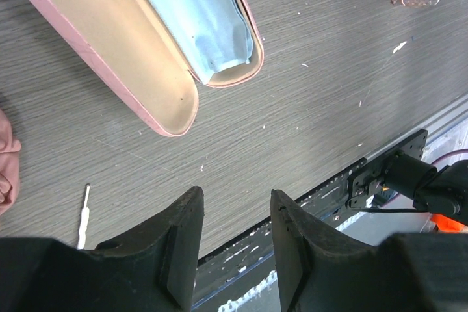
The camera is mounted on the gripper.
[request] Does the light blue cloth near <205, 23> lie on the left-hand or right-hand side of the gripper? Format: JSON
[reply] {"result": "left"}
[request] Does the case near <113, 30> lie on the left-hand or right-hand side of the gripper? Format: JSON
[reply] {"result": "left"}
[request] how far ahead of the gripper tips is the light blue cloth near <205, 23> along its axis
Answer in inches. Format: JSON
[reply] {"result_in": 4.7}
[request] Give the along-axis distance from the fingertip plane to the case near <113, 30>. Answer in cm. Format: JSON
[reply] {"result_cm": 9.7}
